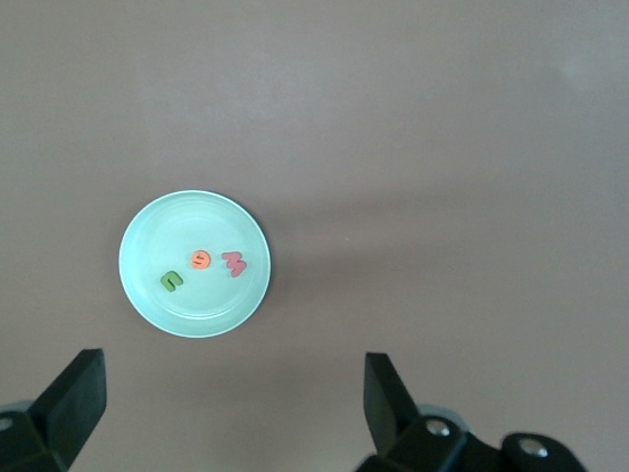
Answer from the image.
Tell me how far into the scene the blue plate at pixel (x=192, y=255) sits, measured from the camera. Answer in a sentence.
The blue plate at pixel (x=192, y=255) lies at roughly 59.0 centimetres from the camera.

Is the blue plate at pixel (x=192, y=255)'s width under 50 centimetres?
Yes

